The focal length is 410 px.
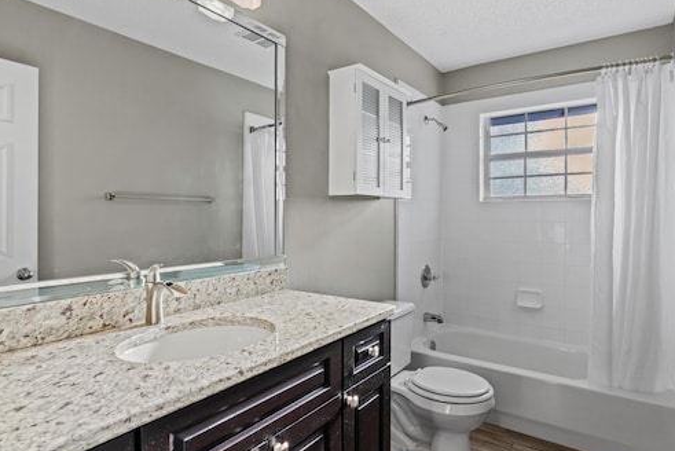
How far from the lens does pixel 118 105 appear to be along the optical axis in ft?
4.08

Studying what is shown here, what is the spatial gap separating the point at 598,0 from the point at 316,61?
169 centimetres

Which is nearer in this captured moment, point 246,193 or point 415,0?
point 246,193

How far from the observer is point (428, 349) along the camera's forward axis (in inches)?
109

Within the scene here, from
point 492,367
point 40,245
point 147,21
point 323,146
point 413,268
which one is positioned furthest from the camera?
point 413,268

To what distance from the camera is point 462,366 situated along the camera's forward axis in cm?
251

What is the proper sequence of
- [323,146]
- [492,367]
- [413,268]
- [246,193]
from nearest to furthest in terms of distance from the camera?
[246,193], [323,146], [492,367], [413,268]

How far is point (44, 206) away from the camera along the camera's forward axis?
1092 millimetres

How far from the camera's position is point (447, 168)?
3.43 metres

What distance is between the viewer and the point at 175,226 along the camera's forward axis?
1.42 metres

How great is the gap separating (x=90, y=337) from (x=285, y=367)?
539 millimetres

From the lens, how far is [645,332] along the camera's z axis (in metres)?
2.20

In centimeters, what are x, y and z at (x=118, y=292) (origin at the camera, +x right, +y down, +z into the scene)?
(-64, 19, 122)

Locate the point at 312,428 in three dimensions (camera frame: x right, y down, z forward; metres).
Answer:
(-0.06, 0.53, 1.10)

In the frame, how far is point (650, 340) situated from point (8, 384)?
271 centimetres

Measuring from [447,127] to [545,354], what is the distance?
74.6 inches

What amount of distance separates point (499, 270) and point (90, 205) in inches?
111

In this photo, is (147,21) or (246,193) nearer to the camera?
(147,21)

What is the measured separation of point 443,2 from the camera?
2.29 meters

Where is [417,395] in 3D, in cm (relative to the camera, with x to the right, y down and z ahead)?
(41, 85, 210)

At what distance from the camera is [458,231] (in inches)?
133

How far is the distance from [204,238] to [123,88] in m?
0.56

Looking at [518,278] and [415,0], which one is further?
[518,278]
